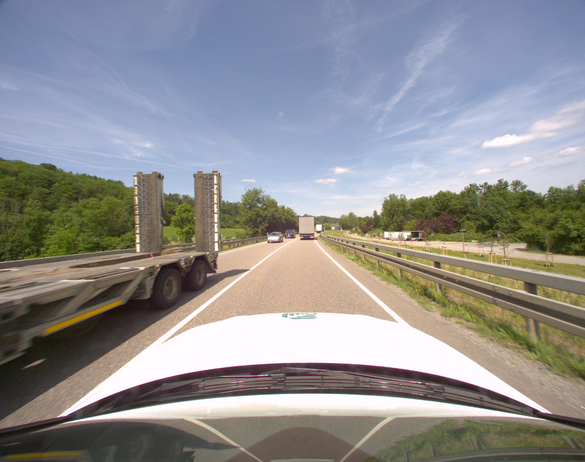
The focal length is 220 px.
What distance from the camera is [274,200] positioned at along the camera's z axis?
62272 millimetres

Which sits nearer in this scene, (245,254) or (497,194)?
(245,254)

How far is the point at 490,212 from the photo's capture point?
6247 centimetres

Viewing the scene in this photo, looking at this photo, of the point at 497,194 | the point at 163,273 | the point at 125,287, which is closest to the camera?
the point at 125,287

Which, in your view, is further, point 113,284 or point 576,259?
point 576,259

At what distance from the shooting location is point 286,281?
22.0ft

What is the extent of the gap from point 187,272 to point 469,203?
3496 inches

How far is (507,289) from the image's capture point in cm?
296

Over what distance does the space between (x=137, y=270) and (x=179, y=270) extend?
124cm

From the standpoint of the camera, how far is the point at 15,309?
2009mm

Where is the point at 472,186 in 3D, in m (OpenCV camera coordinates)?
(60.65, -14.67, 75.36)

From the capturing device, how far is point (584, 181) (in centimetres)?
4068

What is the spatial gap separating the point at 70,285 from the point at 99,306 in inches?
19.1

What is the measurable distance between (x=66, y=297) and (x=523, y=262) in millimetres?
47522

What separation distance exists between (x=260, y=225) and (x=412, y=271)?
49.3 meters

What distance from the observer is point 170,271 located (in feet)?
14.6

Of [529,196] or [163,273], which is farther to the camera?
[529,196]

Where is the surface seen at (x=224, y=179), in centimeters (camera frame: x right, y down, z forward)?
(-259, -176, 781)

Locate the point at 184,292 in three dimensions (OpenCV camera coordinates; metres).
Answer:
(-2.54, 1.42, 4.97)

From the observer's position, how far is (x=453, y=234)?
71330mm

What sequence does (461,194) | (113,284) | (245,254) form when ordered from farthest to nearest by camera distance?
1. (461,194)
2. (245,254)
3. (113,284)

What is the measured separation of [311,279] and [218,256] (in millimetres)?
3047

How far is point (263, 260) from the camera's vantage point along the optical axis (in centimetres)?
1182
